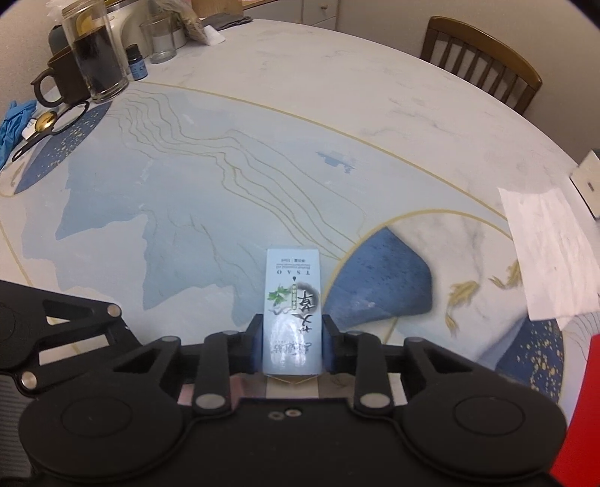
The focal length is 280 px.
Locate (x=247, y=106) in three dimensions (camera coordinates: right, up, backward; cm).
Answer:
(-5.1, 16.4, -27.3)

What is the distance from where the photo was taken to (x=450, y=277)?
190mm

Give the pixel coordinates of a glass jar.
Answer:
(98, 56)

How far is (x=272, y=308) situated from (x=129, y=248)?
0.140 metres

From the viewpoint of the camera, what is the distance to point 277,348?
0.122 m

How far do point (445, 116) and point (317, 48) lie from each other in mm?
230

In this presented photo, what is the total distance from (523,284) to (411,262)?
12.1 centimetres

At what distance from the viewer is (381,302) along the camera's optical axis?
18.1cm

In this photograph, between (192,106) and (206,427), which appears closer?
(206,427)

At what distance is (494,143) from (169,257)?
390 millimetres

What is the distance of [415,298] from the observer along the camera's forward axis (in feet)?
0.599

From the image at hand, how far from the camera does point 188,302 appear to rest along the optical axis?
178mm

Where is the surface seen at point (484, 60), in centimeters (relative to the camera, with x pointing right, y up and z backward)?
(69.1, 70.8, -63.9)

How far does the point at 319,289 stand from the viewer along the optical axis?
5.26 inches

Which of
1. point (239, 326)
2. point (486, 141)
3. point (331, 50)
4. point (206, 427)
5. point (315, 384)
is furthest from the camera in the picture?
point (331, 50)

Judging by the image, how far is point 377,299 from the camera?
0.182 m

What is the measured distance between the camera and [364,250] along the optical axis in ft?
0.649
